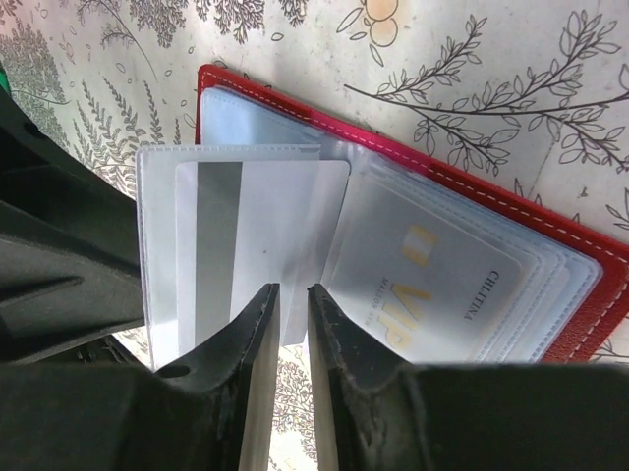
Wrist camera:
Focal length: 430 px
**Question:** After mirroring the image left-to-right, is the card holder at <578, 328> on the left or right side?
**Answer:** Left

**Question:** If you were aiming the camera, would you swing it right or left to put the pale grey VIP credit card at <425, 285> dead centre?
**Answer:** Right

